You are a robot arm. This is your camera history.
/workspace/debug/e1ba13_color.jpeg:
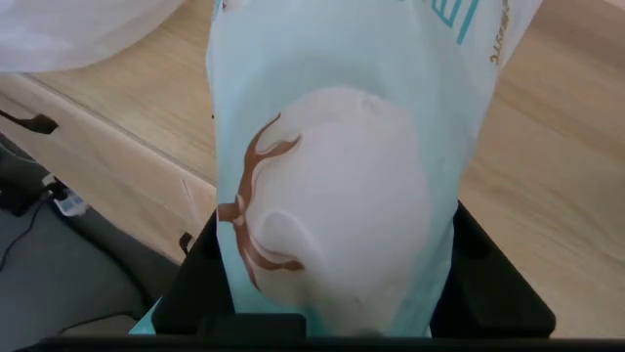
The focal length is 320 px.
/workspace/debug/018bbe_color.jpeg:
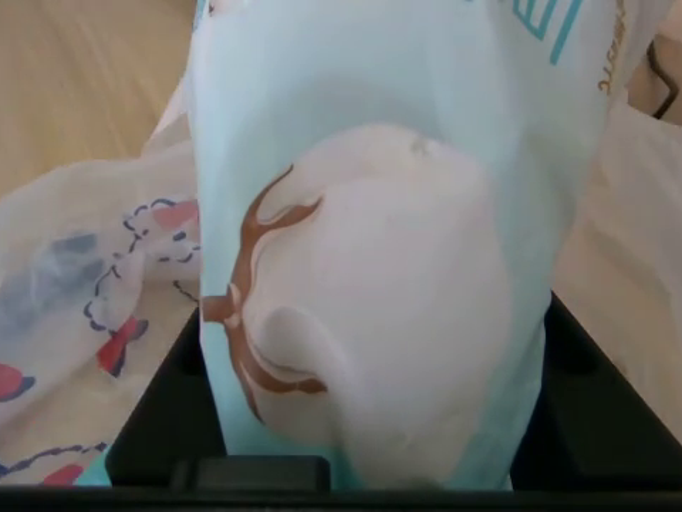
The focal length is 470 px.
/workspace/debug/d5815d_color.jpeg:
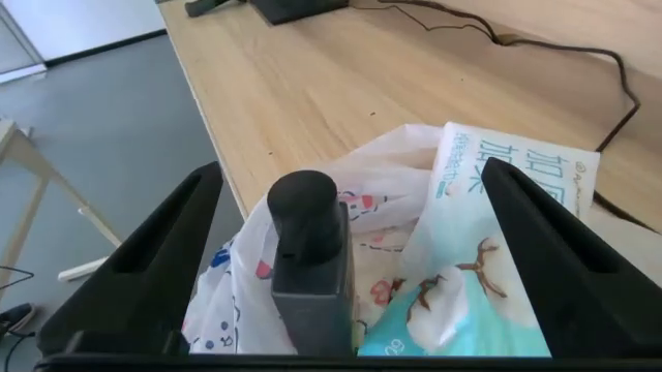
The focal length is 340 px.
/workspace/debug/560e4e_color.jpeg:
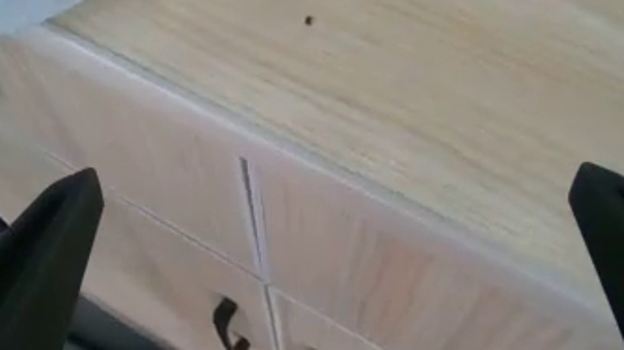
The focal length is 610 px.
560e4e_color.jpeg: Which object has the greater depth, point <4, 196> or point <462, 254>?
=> Point <4, 196> is the farther one.
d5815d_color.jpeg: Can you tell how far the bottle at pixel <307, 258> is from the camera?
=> Around 138 mm.
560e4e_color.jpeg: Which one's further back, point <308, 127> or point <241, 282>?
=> It would be point <241, 282>.
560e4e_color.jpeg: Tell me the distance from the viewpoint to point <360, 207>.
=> Roughly 206 mm.
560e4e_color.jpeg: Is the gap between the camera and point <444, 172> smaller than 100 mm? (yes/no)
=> no
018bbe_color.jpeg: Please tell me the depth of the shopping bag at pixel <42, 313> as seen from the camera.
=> 179 mm from the camera.
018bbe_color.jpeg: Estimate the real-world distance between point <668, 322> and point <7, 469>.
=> I'd say 277 mm.
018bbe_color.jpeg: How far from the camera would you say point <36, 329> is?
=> Maybe 176 mm.
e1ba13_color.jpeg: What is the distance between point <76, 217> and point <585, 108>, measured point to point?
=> They're about 1334 mm apart.
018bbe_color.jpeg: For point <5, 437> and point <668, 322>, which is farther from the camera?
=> Point <668, 322>, it's more distant.
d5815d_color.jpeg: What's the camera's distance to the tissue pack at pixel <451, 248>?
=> 179 mm or so.
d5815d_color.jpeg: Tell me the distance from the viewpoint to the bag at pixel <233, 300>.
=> Approximately 194 mm.
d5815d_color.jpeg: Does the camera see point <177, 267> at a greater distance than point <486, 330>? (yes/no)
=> no
